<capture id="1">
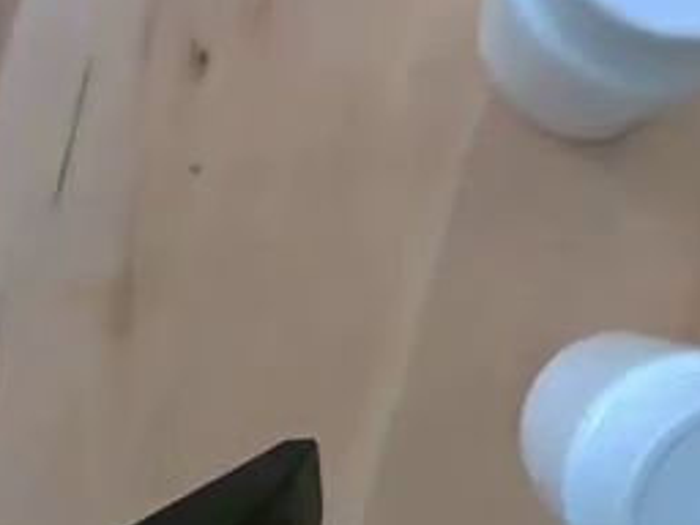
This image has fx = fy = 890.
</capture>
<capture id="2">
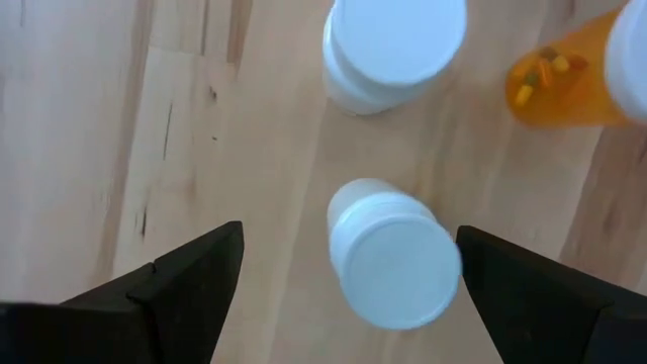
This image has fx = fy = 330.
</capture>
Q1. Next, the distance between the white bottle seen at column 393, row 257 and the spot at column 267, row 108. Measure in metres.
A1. 0.096 m.

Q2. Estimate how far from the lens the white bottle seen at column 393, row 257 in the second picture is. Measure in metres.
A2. 0.095 m.

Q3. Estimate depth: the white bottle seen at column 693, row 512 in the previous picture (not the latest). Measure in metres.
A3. 0.100 m.

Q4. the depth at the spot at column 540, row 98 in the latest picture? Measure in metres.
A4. 0.136 m.

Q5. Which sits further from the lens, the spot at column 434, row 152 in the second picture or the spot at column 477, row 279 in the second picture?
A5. The spot at column 434, row 152 in the second picture.

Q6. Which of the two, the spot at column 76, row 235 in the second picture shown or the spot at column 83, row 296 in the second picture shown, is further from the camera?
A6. The spot at column 76, row 235 in the second picture shown.

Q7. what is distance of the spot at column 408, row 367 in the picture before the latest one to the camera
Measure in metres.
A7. 0.173 m.

